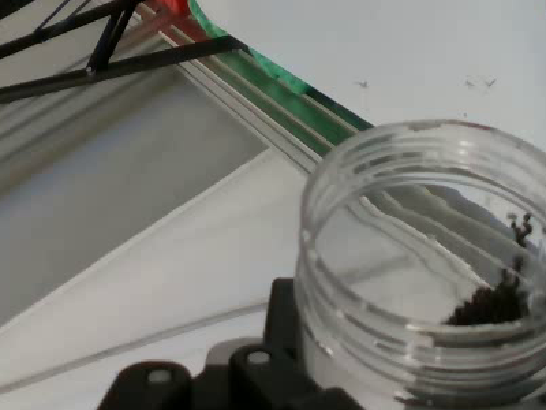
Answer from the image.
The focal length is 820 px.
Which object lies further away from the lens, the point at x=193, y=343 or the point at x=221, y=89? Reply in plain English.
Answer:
My answer is the point at x=221, y=89.
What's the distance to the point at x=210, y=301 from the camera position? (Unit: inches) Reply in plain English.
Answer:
It's 31.8 inches away.
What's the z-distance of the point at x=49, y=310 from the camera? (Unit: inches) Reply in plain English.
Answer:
I'd say 34.4 inches.
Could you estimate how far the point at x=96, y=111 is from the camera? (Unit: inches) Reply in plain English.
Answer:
Its depth is about 43.6 inches.
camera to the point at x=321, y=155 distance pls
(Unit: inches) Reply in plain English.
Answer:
Depth: 31.2 inches.
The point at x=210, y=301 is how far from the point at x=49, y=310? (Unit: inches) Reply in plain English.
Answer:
Approximately 7.4 inches.
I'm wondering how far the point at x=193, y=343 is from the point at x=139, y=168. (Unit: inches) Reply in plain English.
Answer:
My estimate is 11.9 inches.
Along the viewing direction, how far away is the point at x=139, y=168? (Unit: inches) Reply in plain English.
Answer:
Depth: 39.7 inches.
